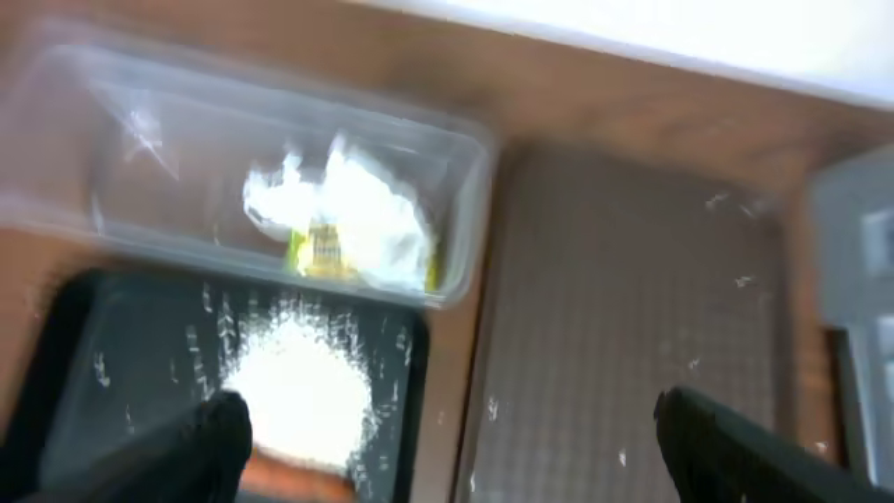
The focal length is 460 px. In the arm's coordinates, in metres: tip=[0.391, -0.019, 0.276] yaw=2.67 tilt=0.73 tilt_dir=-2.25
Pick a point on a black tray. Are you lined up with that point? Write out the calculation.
Black tray: at (84, 365)
Going straight down, the gripper lands at: (385, 380)
Error right in the image ≈ -0.226 m
Error up in the image ≈ 0.008 m
Image right, in the arm's axes = (cos(yaw), sin(yaw)) = (cos(2.67), sin(2.67)) = (-0.891, 0.454)
Image up, in the arm's axes = (-sin(yaw), cos(yaw)) = (-0.454, -0.891)
Move = error right * image right + error up * image up = -0.226 * (-0.891, 0.454) + 0.008 * (-0.454, -0.891) = (0.198, -0.110) m
New position = tip + move = (0.391, -0.019) + (0.198, -0.110) = (0.589, -0.129) m
Distance to move = sqrt(0.198^2 + (-0.110)^2) = 0.227 m
Lined up (within 0.02 m)? 0.227 >= 0.02, so no
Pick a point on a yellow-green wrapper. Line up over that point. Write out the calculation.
Yellow-green wrapper: at (319, 252)
Going straight down, the gripper lands at: (385, 380)
Error right in the image ≈ -0.058 m
Error up in the image ≈ 0.098 m
Image right, in the arm's axes = (cos(yaw), sin(yaw)) = (cos(2.67), sin(2.67)) = (-0.891, 0.454)
Image up, in the arm's axes = (-sin(yaw), cos(yaw)) = (-0.454, -0.891)
Move = error right * image right + error up * image up = -0.058 * (-0.891, 0.454) + 0.098 * (-0.454, -0.891) = (0.007, -0.114) m
New position = tip + move = (0.391, -0.019) + (0.007, -0.114) = (0.398, -0.133) m
Distance to move = sqrt(0.007^2 + (-0.114)^2) = 0.114 m
Lined up already (within 0.02 m)? 0.114 >= 0.02, so no
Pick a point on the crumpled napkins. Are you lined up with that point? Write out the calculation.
Crumpled napkins: at (366, 210)
Going straight down, the gripper lands at: (385, 380)
Error right in the image ≈ -0.023 m
Error up in the image ≈ 0.132 m
Image right, in the arm's axes = (cos(yaw), sin(yaw)) = (cos(2.67), sin(2.67)) = (-0.891, 0.454)
Image up, in the arm's axes = (-sin(yaw), cos(yaw)) = (-0.454, -0.891)
Move = error right * image right + error up * image up = -0.023 * (-0.891, 0.454) + 0.132 * (-0.454, -0.891) = (-0.039, -0.128) m
New position = tip + move = (0.391, -0.019) + (-0.039, -0.128) = (0.352, -0.147) m
Distance to move = sqrt((-0.039)^2 + (-0.128)^2) = 0.134 m
Lined up (within 0.02 m)? 0.134 >= 0.02, so no
